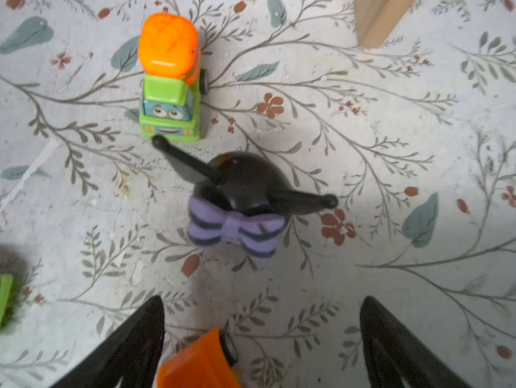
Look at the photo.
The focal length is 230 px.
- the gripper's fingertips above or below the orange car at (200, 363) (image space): Above
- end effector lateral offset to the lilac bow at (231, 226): Left by 0.008 meters
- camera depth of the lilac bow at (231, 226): 0.069 meters
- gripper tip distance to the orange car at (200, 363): 0.030 meters
